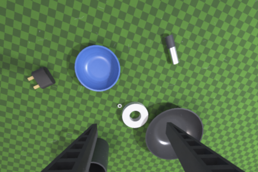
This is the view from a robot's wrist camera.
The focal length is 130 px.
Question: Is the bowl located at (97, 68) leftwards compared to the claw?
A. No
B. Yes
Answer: B.

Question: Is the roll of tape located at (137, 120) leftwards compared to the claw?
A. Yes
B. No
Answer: B.

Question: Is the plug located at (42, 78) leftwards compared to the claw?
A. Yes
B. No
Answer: A.

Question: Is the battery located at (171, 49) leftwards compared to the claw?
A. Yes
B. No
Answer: B.

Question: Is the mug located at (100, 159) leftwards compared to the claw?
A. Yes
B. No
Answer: A.

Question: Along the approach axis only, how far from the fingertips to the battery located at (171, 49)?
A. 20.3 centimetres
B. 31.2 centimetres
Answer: A.

